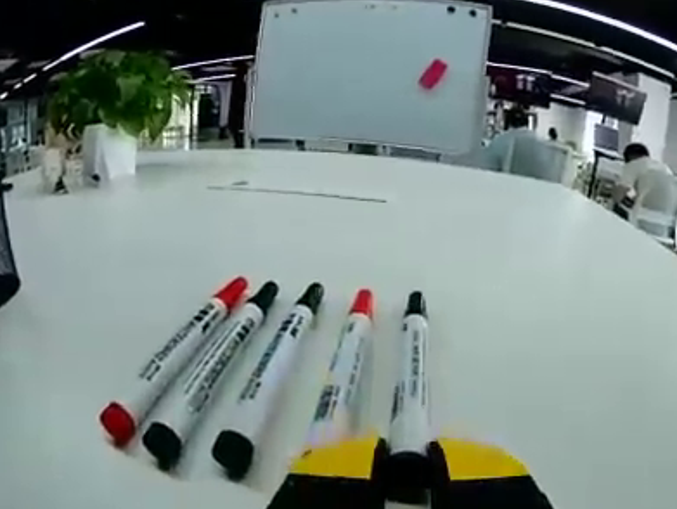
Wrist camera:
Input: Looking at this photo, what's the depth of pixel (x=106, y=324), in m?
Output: around 0.193 m
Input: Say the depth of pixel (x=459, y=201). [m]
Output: around 0.523 m
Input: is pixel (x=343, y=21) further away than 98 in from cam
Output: no
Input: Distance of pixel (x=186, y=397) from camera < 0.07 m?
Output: no
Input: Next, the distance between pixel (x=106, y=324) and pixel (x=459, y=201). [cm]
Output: around 48.1 cm
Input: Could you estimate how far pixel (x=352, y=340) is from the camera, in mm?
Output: around 170 mm
